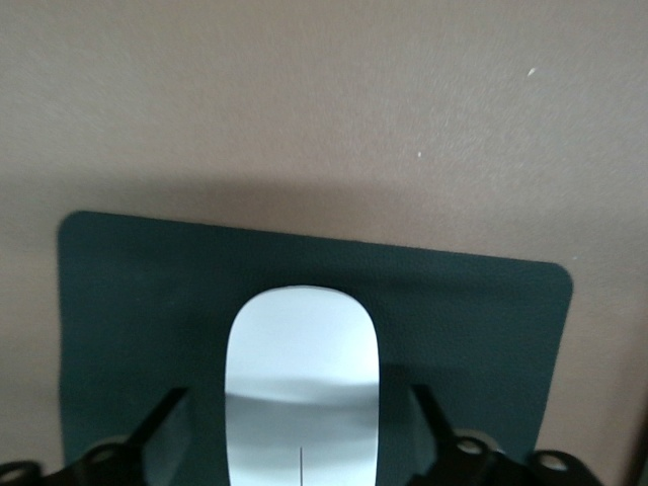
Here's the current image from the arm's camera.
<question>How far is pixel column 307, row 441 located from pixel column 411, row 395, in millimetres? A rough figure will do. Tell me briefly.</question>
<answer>As the crow flies, pixel column 307, row 441 to pixel column 411, row 395 is 46 millimeters.</answer>
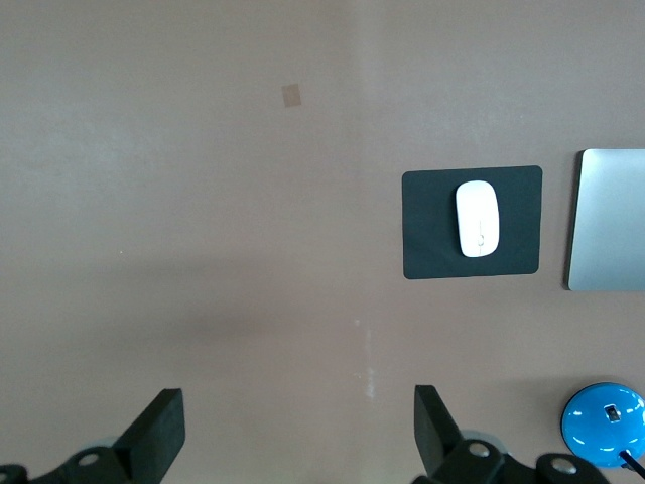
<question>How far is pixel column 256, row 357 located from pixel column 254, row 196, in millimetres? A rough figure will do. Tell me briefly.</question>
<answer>As the crow flies, pixel column 256, row 357 to pixel column 254, row 196 is 255 millimeters.</answer>
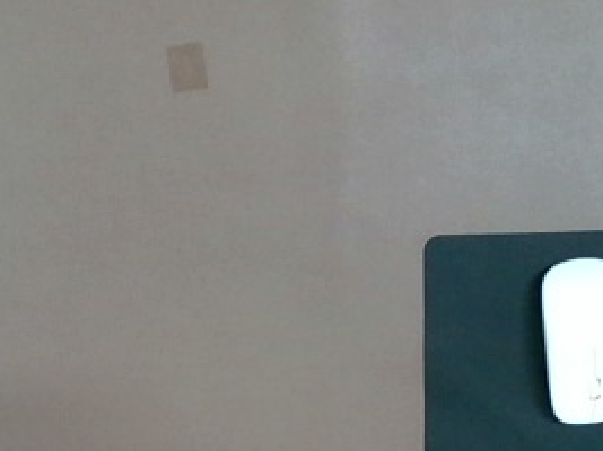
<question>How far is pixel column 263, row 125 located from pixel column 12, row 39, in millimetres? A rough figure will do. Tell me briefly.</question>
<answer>As the crow flies, pixel column 263, row 125 to pixel column 12, row 39 is 172 millimeters.</answer>
